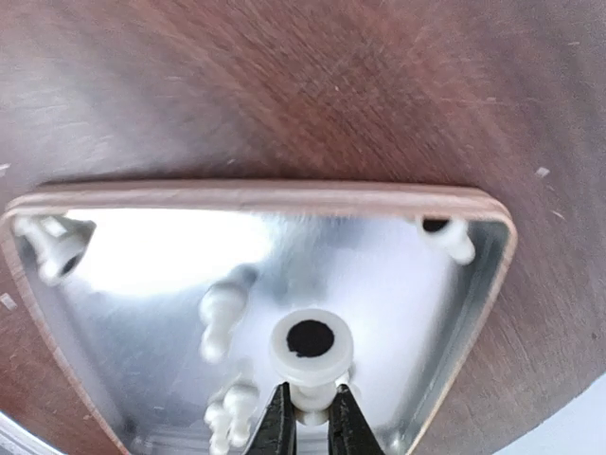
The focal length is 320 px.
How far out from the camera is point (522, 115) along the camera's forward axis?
85 mm

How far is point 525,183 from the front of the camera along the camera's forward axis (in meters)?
0.096

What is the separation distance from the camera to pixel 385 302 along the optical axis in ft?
0.363

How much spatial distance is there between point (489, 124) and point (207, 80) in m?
0.084

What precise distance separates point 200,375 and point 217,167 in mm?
90

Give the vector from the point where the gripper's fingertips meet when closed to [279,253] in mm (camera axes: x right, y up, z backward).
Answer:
(-10, 46, -6)

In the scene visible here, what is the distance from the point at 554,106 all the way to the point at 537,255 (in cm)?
6.1

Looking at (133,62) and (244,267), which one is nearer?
(133,62)

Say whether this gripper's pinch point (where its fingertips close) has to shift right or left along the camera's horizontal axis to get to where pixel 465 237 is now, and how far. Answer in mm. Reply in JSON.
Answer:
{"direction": "right", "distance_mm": 46}

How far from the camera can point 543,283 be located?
4.66 inches

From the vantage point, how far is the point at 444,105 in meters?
0.083

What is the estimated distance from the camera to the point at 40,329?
0.364 ft

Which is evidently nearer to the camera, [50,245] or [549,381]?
[50,245]

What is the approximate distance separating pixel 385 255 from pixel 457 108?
0.168ft

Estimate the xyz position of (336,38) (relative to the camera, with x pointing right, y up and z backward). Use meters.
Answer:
(0.007, 0.049, -0.074)

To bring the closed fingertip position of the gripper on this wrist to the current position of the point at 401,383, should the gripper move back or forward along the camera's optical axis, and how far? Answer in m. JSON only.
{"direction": "forward", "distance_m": 0.043}

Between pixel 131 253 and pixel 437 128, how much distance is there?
0.103m

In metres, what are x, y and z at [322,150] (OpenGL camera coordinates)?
(0.004, 0.021, -0.087)

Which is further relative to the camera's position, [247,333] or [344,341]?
[247,333]

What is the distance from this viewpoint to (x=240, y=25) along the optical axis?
0.071m

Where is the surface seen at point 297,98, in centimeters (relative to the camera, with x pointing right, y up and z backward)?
(-0.3, 3.3, -8.1)

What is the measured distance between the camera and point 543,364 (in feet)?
0.493

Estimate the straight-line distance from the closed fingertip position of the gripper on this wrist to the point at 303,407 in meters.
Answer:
0.015

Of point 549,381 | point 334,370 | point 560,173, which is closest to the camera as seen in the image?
point 334,370

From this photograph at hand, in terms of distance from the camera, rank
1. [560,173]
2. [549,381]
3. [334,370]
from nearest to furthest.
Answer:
[334,370] < [560,173] < [549,381]

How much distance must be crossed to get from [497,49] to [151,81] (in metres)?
0.101

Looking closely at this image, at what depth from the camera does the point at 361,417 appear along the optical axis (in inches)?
2.77
